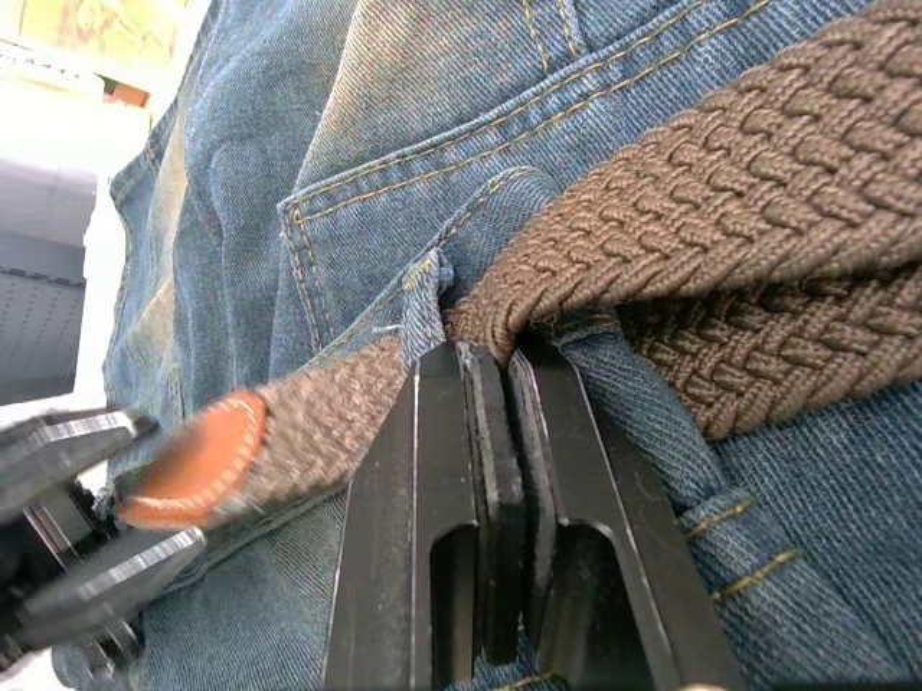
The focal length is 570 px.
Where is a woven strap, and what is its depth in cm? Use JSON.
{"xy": [782, 180], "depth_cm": 6.9}
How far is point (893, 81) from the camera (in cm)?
6.5
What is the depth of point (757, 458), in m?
0.078
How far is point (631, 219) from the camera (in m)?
0.078
